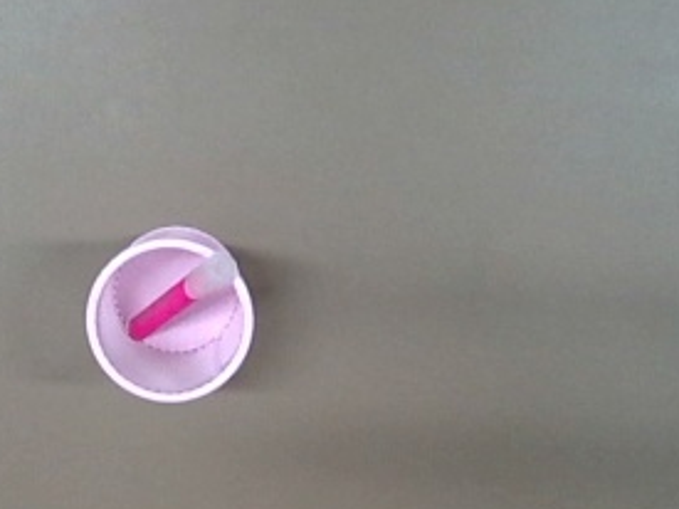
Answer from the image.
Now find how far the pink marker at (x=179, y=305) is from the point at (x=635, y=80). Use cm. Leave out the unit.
30.7

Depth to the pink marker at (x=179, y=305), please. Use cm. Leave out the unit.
55.1

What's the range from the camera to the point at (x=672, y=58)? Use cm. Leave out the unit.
63.0

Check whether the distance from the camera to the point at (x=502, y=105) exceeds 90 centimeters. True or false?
false

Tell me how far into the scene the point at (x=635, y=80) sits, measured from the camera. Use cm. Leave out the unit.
62.9

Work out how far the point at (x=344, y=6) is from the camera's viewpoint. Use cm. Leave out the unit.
59.9

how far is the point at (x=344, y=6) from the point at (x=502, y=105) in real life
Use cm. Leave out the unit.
11.3

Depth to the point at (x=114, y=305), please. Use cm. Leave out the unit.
57.9

